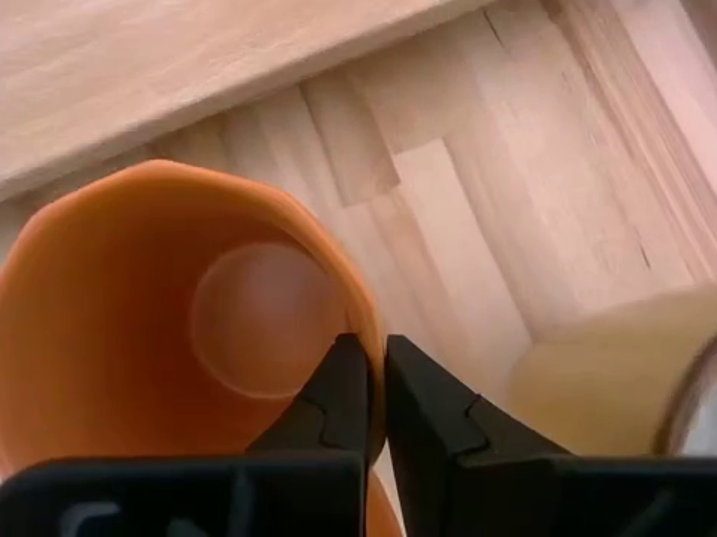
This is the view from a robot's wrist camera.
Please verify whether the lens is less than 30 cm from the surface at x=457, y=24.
yes

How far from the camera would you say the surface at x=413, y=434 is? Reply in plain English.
Relative to the camera, the surface at x=413, y=434 sits at a depth of 7.8 cm.

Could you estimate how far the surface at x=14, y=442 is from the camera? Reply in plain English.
The surface at x=14, y=442 is at a depth of 9.6 cm.

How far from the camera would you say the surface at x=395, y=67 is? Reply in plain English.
The estimated depth of the surface at x=395, y=67 from the camera is 20.3 cm.

